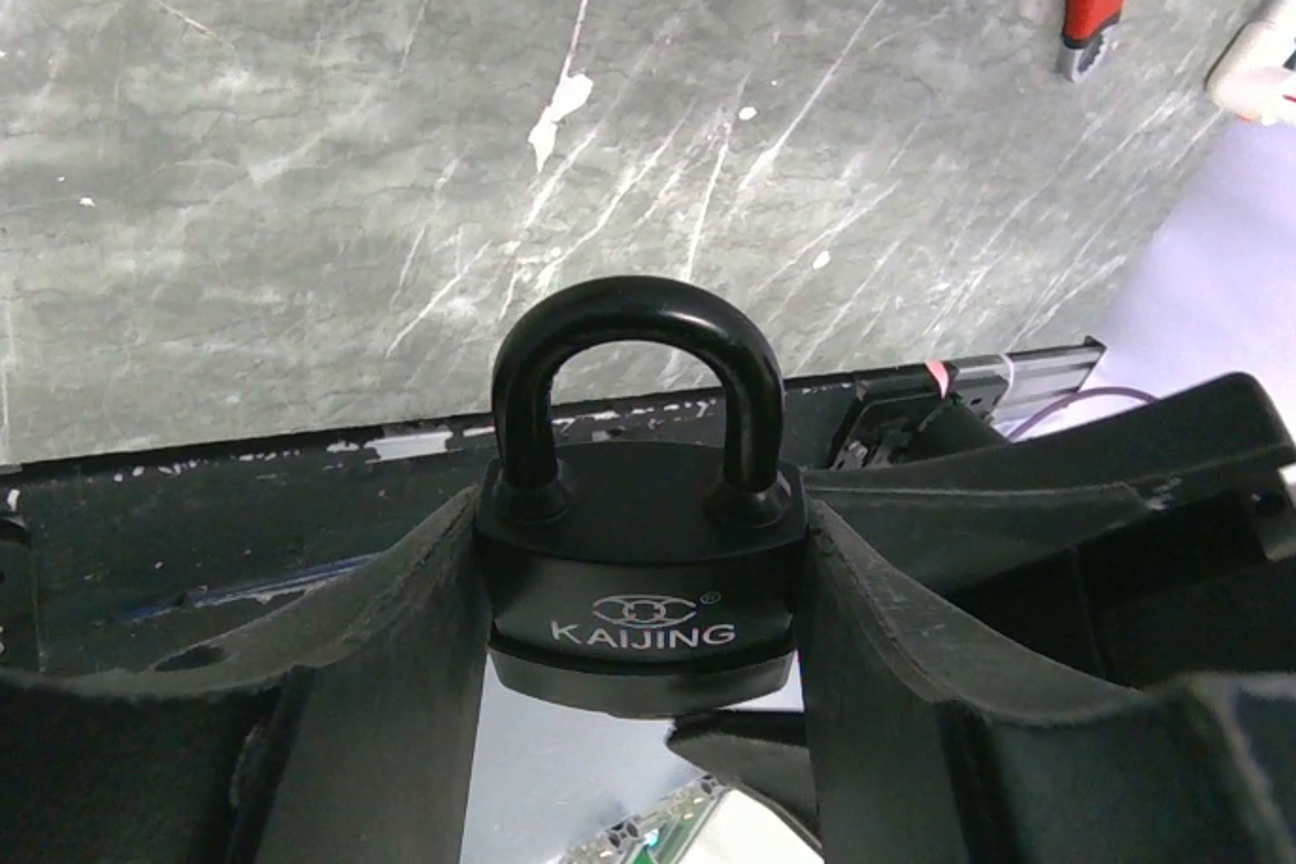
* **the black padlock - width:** 5.1 cm.
